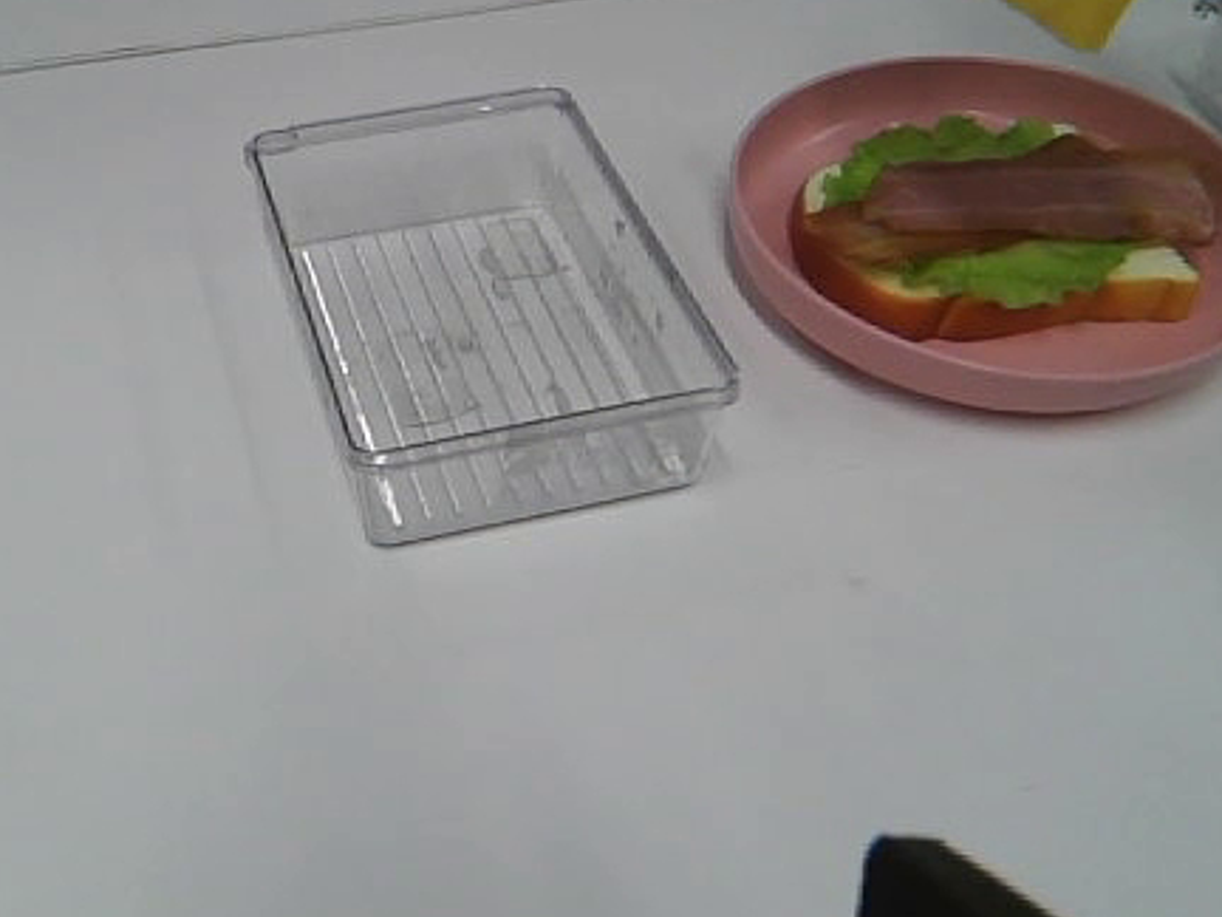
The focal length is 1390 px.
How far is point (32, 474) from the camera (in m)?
0.498
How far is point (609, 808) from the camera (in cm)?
40.9
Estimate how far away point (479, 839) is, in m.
0.402
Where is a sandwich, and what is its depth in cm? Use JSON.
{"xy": [957, 227], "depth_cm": 53.1}
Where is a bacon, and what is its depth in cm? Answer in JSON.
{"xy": [1076, 191], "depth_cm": 54.1}
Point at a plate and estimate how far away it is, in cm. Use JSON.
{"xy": [1062, 369], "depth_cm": 52.3}
